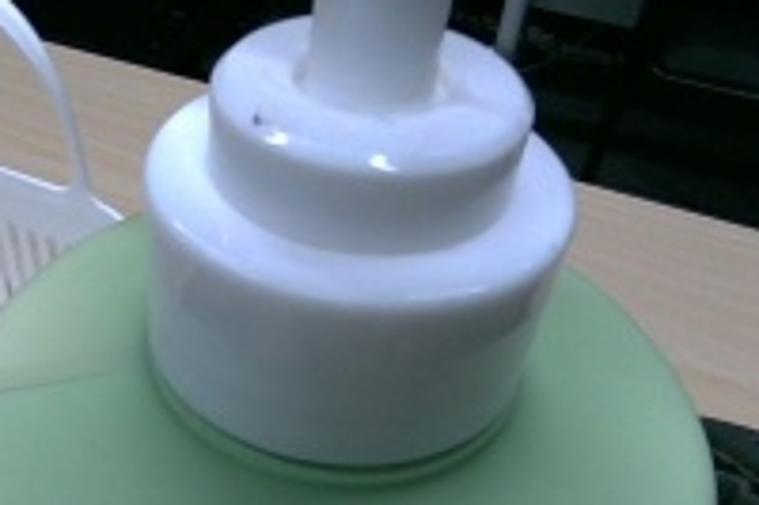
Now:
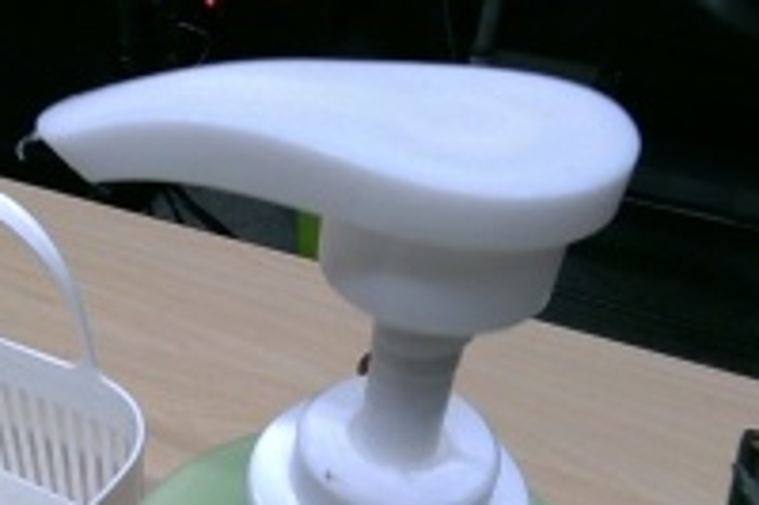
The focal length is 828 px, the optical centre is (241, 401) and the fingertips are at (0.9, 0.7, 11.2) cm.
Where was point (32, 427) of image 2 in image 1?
[19, 264]
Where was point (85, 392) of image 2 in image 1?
[77, 220]
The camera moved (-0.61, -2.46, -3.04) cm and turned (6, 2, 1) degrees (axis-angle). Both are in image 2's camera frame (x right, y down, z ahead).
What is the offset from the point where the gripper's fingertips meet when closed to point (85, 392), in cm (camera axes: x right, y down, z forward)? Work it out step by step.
In image 1: (77, 220)
Lens distortion: small
Corrected for the turn = (77, 220) rotated by (-6, -2, -1) degrees = (47, 311)
Shift in y = 311 - 392 = -81 px
Pixels from centre = 311 - 401 = -90 px
Depth = (focal length * move down - pixels from centre * move ahead) / shift = (828 * (-2.46) - (-90) * (-3.04)) / (-81) = (-2036.88 - 273.6) / (-81) = -2310.48 / (-81) = 28.5 cm
Right of the camera = (x - centre x) * depth / focal length = (85 - 241) * 28.5 / 828 = -5.4 cm
Down from the camera = (y - centre y) * depth / focal length = (392 - 401) * 28.5 / 828 = -0.3 cm
Offset = (right, down, depth) - fingertips = (-5.4, -0.3, 28.5) - (0.9, 0.7, 11.2) = (-6.3, -1.0, 17.3) cm
Would closing now pinch that exact spot? no
